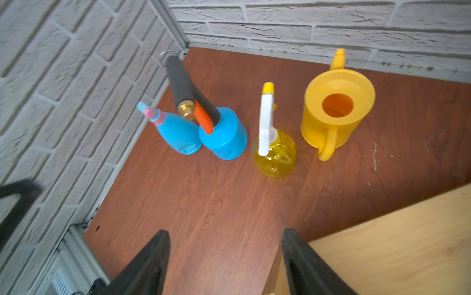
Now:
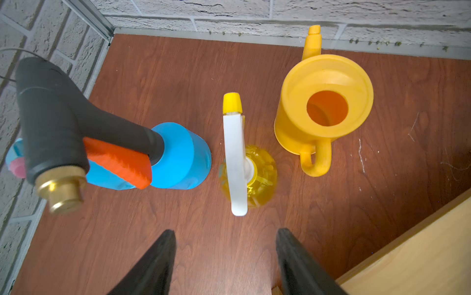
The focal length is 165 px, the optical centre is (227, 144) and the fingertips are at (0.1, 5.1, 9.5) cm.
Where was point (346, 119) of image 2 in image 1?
[350, 114]
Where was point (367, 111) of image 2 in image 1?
[367, 109]
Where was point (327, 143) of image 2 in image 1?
[334, 130]
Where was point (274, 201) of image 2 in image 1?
[292, 181]
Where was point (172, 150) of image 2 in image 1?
[224, 123]
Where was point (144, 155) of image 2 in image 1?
[210, 118]
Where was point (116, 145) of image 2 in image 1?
[200, 107]
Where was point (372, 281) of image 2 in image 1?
[357, 236]
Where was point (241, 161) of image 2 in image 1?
[268, 123]
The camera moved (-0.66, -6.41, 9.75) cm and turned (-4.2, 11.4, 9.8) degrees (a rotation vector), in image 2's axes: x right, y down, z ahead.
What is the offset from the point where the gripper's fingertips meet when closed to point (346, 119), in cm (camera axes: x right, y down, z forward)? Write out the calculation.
In image 1: (350, 114)
Lens distortion: small
Corrected for the turn = (350, 114) rotated by (4.2, -11.4, -9.8) degrees = (300, 89)
Disparity in x = 300 - 346 = -46 px
Pixels from centre = 300 - 227 = 73 px
Depth = (focal length * move right - pixels from centre * move ahead) / disparity = (165 * (-0.66) - 73 * 9.75) / (-46) = (-108.9 - 711.75) / (-46) = -820.65 / (-46) = 17.8 cm
Right of the camera ≈ 12.9 cm
Down from the camera ≈ -2.5 cm
Offset = (right, down, depth) - fingertips = (12.9, -2.5, 17.8) - (0.1, 5.1, 9.5) = (12.8, -7.6, 8.3) cm
Between the fingers? no
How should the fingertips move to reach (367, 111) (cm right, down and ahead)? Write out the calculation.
In image 1: (367, 109)
Lens distortion: small
Corrected for the turn = (367, 109) rotated by (4.2, -11.4, -9.8) degrees = (313, 83)
Disparity in x = 313 - 367 = -54 px
Pixels from centre = 313 - 227 = 86 px
Depth = (focal length * move right - pixels from centre * move ahead) / disparity = (165 * (-0.66) - 86 * 9.75) / (-54) = (-108.9 - 838.5) / (-54) = -947.4 / (-54) = 17.5 cm
Right of the camera ≈ 14.9 cm
Down from the camera ≈ -3.3 cm
Offset = (right, down, depth) - fingertips = (14.9, -3.3, 17.5) - (0.1, 5.1, 9.5) = (14.8, -8.4, 8.0) cm
Between the fingers? no
